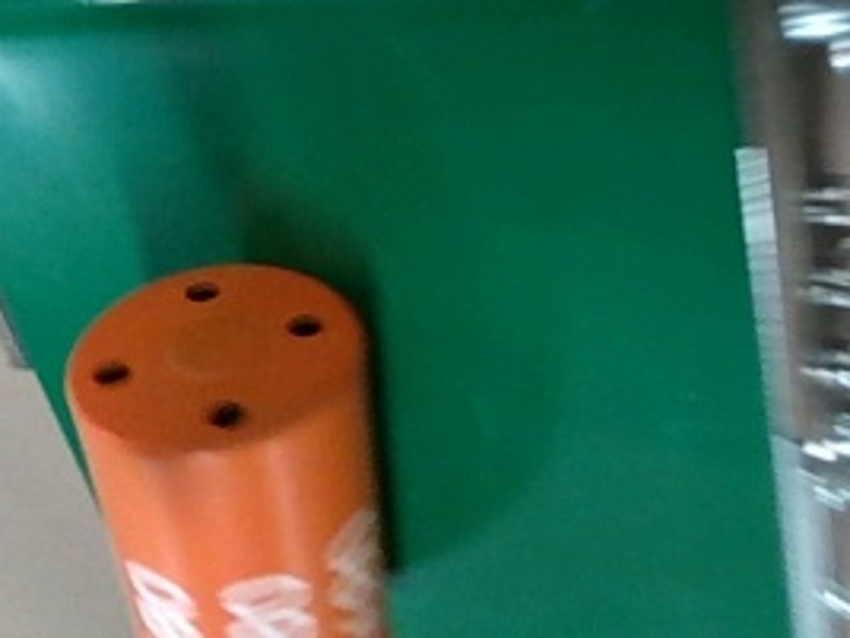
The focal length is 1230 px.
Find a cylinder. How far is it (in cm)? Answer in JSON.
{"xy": [242, 509], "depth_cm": 18.2}
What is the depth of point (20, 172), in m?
0.215
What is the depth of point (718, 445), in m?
0.192
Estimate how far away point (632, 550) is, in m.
0.211
